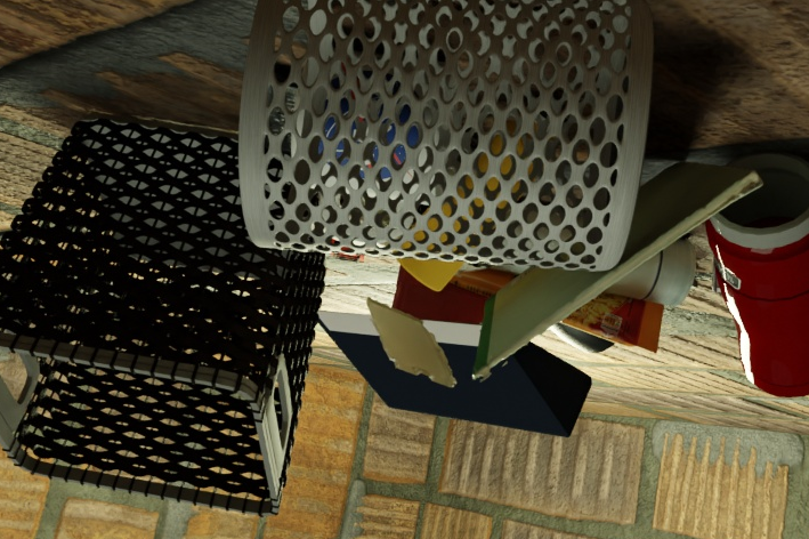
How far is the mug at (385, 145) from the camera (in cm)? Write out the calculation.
Opposite edges: (372, 38), (372, 252)
Physical size ≈ 13.8 cm
Size in pixels = 252 - 38 = 214 px
Focal length ≈ 1050 px
Depth = focal length × physical size / size in pixels = 1050 × 13.8 / 214 = 67.7 cm
